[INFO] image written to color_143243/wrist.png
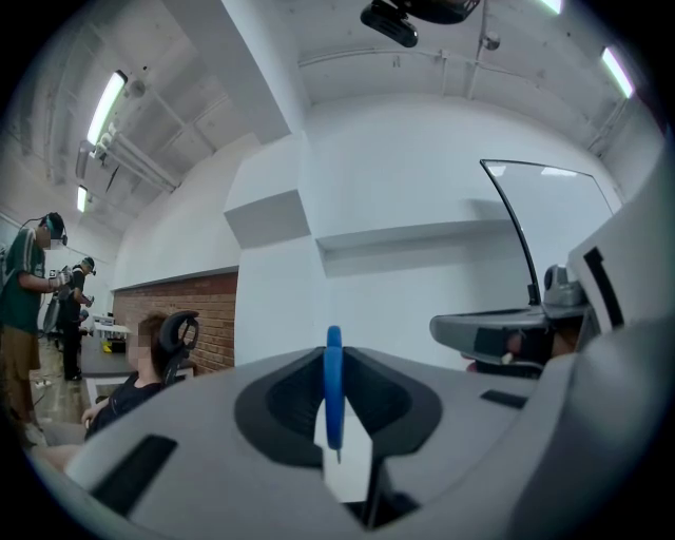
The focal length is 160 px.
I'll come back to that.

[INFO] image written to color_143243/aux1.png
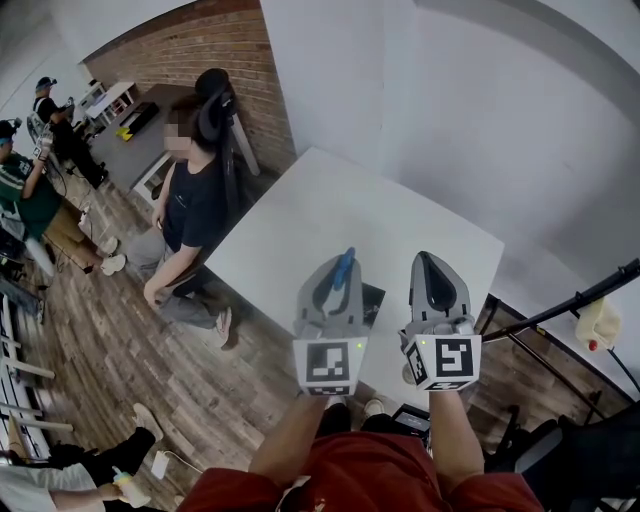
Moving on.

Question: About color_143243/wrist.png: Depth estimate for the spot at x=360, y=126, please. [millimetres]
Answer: 916 millimetres.

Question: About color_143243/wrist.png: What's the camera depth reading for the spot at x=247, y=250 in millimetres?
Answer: The camera is 753 millimetres from the spot at x=247, y=250.

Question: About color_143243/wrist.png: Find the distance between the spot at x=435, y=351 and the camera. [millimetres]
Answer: Depth: 601 millimetres.

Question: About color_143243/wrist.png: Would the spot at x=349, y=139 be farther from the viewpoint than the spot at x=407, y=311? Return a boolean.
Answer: true

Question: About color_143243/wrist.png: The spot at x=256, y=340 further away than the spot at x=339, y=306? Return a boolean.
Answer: false

